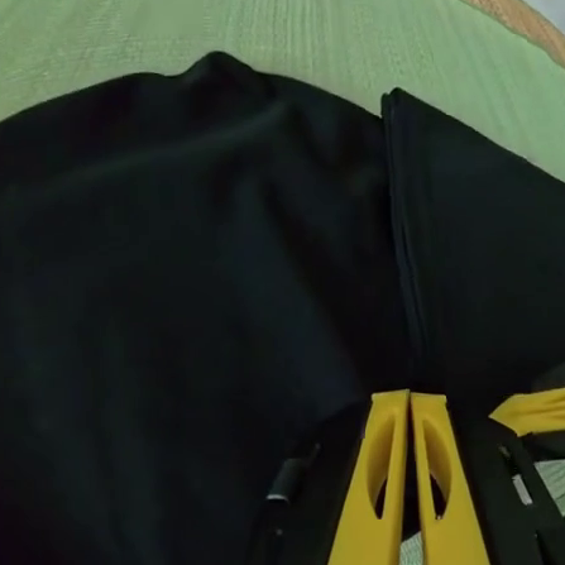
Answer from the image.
From the viewpoint of this photo, pixel 296,402 is 0.181 metres away.
Between pixel 413,305 and pixel 200,341, the more distant from the lens is pixel 413,305.
Relative to the camera, pixel 283,190 sits at a depth of 0.228 metres.
From the lens, pixel 364,370 is about 0.197 metres away.
The depth of pixel 400,283 is 0.228 metres.
From where the picture was taken, pixel 434,276 is about 0.237 metres away.
The distance separating pixel 283,190 and pixel 200,341 is roughly 0.104 metres.
